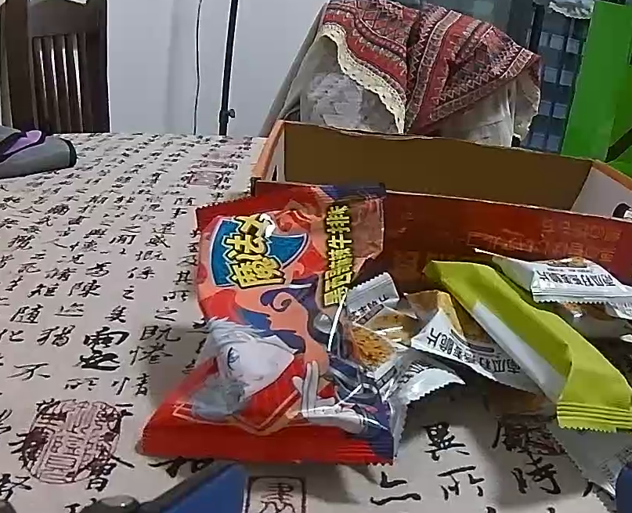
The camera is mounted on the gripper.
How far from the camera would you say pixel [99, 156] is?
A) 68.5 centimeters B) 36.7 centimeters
A

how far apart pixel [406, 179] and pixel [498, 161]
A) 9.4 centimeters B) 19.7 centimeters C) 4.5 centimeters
A

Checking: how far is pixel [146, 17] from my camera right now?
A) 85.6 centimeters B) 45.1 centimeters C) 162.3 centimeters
C

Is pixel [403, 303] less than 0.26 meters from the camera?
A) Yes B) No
B

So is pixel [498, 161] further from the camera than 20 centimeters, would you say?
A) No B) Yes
B

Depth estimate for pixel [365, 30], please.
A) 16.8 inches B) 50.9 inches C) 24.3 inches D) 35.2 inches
B

